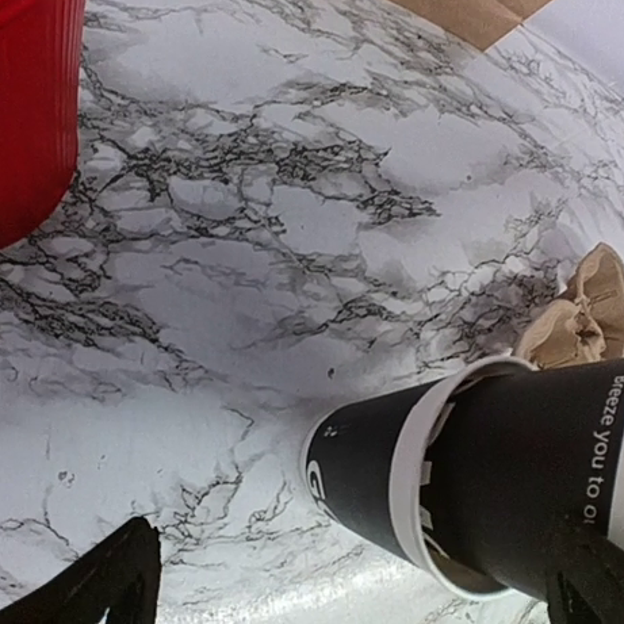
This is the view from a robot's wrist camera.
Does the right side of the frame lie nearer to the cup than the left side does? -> yes
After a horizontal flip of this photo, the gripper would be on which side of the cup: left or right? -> right
